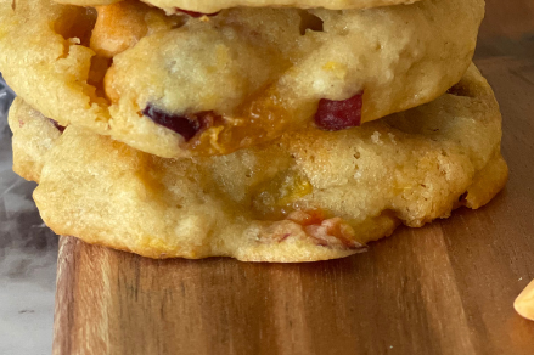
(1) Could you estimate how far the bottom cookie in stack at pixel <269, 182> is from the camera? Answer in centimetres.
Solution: 19.8 centimetres
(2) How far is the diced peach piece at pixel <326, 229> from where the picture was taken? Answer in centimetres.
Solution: 19.1 centimetres
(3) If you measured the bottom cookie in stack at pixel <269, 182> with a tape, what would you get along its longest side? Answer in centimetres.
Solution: 6.3 centimetres
